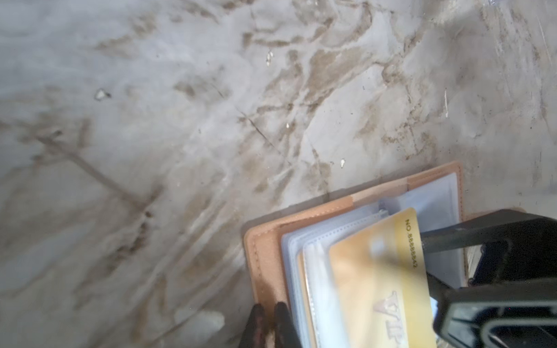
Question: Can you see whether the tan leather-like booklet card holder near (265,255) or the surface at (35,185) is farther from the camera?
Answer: tan leather-like booklet card holder near (265,255)

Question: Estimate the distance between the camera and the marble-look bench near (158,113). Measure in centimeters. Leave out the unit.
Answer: 8.0

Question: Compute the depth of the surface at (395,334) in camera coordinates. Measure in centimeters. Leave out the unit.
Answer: 11.5

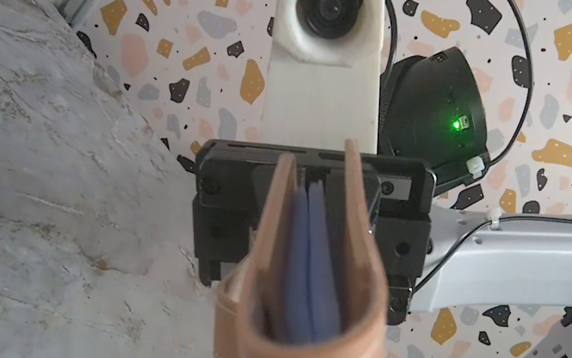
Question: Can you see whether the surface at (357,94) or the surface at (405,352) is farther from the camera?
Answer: surface at (405,352)

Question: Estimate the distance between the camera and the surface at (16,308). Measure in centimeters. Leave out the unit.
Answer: 39.4

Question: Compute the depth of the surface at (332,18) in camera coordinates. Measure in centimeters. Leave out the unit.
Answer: 15.9

